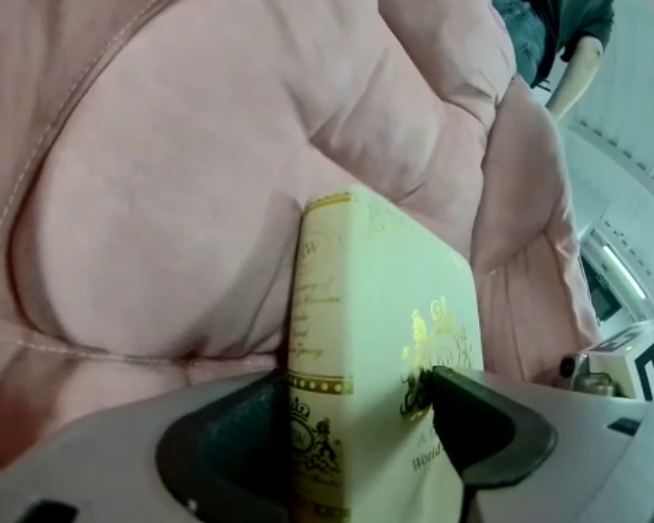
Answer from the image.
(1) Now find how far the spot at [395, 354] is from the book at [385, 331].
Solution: 1.1 centimeters.
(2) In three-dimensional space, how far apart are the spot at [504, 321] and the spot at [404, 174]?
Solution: 20.5 centimeters.
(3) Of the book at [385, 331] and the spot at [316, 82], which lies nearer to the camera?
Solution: The book at [385, 331].
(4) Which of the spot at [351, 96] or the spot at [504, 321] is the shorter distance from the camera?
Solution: The spot at [351, 96].
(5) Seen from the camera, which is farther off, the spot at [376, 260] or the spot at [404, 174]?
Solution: The spot at [404, 174].
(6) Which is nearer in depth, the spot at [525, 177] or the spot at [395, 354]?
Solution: The spot at [395, 354].
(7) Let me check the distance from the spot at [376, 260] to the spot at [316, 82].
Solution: 10.3 centimeters.
